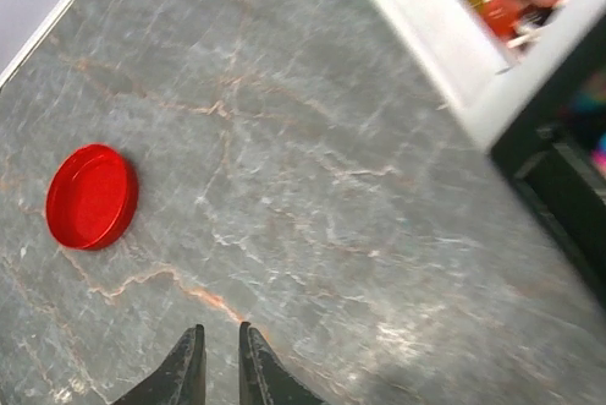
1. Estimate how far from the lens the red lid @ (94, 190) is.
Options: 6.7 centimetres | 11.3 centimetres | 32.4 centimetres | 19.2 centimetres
32.4 centimetres
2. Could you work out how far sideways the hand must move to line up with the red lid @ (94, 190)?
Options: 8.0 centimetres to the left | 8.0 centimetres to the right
8.0 centimetres to the left
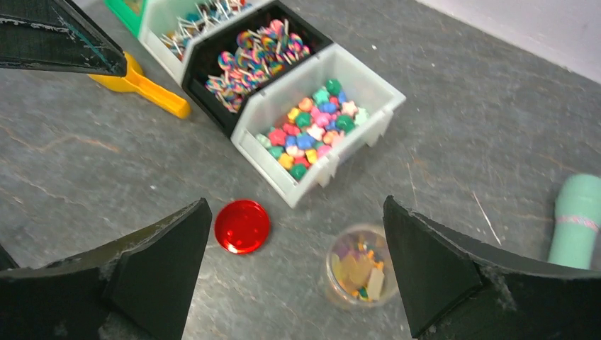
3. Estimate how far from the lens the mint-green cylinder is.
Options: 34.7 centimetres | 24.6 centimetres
34.7 centimetres
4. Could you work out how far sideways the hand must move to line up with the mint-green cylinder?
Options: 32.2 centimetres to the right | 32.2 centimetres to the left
32.2 centimetres to the right
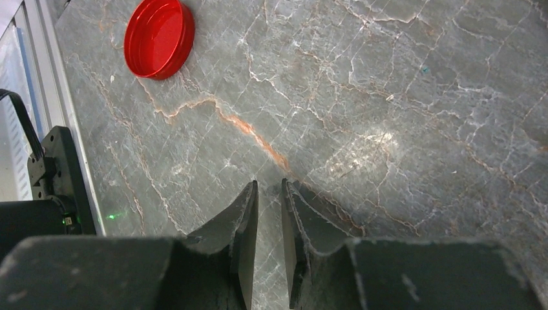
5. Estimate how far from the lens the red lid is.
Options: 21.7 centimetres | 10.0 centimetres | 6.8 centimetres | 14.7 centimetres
21.7 centimetres
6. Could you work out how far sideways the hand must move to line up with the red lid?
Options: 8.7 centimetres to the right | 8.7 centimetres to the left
8.7 centimetres to the left
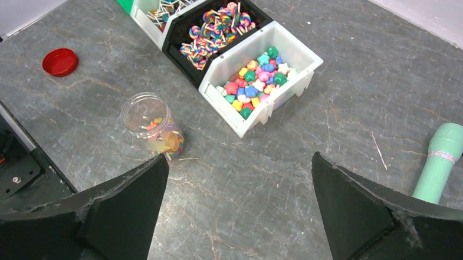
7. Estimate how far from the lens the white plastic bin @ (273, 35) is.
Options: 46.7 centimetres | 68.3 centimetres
46.7 centimetres
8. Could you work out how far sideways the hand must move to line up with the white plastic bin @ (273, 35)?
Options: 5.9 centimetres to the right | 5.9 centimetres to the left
5.9 centimetres to the right
